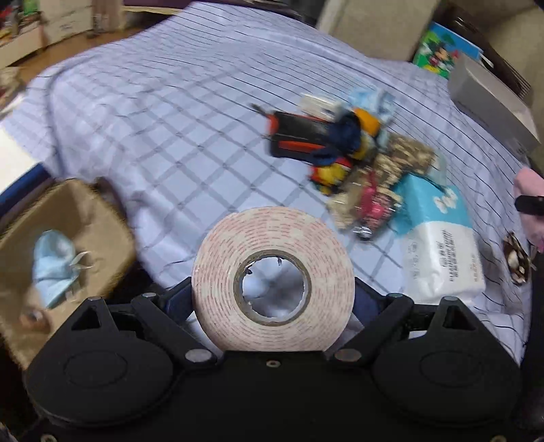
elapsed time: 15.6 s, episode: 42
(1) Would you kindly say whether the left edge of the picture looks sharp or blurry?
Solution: Blurry, with smeared detail.
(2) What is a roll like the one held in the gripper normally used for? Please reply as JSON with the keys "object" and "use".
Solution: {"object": "roll of tape", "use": "sticking, sealing or binding things together"}
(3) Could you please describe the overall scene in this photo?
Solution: A black gripper holds a pale roll with a hollow centre above a surface covered in light fabric with a dark crisscross pattern. A cluttered pile of small colourful items lies further back, with a blue and white package near it. A tan container with a light blue item inside is on the left.
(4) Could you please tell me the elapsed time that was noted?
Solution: The elapsed time noted was 15.6 s.
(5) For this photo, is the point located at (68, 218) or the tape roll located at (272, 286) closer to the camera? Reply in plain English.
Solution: Should be the tape roll.
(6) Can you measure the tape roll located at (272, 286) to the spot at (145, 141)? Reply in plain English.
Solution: About 226 mm, straight-line.
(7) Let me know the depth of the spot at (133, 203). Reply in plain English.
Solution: It's 254 mm away.
